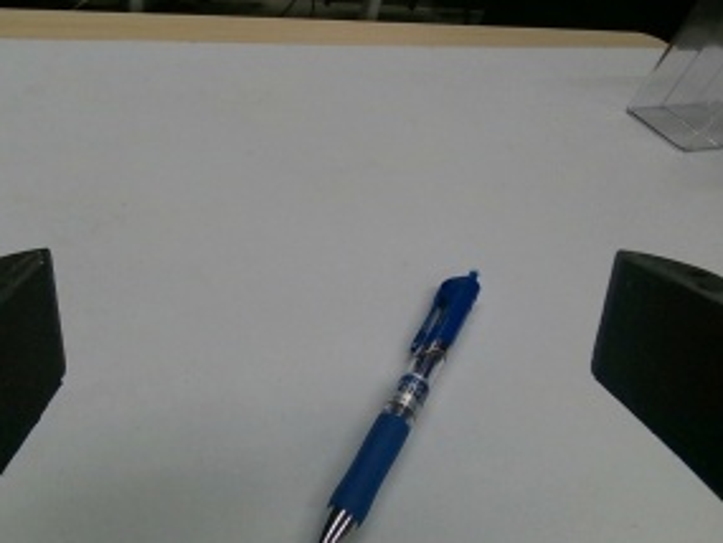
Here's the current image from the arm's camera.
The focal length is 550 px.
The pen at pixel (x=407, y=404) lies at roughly 19.5 centimeters from the camera.
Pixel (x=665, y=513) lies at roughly 20.7 centimeters from the camera.
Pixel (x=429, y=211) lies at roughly 29.8 centimeters from the camera.
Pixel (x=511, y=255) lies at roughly 29.0 centimeters from the camera.
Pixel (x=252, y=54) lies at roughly 37.6 centimeters from the camera.
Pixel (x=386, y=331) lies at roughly 23.0 centimeters from the camera.
